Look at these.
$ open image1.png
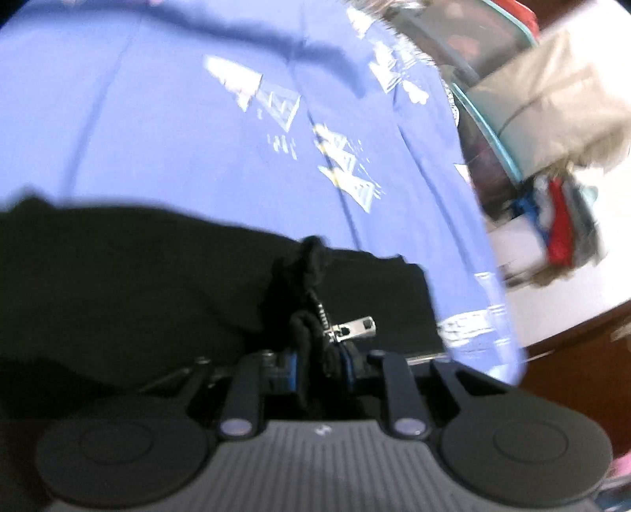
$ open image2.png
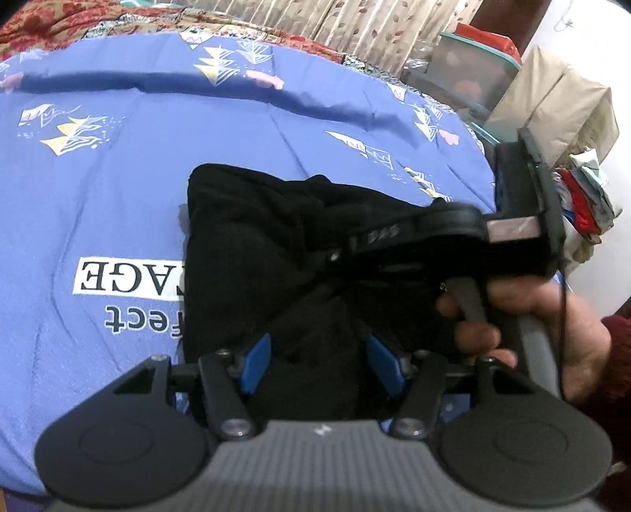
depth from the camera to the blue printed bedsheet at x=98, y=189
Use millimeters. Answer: 201
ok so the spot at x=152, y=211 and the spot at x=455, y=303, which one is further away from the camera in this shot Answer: spot at x=152, y=211
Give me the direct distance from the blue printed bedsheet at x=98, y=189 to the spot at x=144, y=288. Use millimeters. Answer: 127
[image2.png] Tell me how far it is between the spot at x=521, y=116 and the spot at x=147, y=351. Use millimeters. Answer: 1113
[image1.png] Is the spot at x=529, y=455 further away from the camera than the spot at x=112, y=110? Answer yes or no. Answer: No
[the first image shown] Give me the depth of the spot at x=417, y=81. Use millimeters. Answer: 545
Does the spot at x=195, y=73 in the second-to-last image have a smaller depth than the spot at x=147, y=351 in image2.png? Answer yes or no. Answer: No
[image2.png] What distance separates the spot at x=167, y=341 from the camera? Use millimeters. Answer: 151
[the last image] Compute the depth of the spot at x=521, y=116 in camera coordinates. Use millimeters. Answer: 719
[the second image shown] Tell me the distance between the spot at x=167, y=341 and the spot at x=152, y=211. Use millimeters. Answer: 124
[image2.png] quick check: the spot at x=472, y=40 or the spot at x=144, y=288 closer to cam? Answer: spot at x=144, y=288
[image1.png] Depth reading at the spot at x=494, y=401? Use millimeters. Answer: 62
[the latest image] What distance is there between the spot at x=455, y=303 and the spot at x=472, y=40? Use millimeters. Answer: 1441
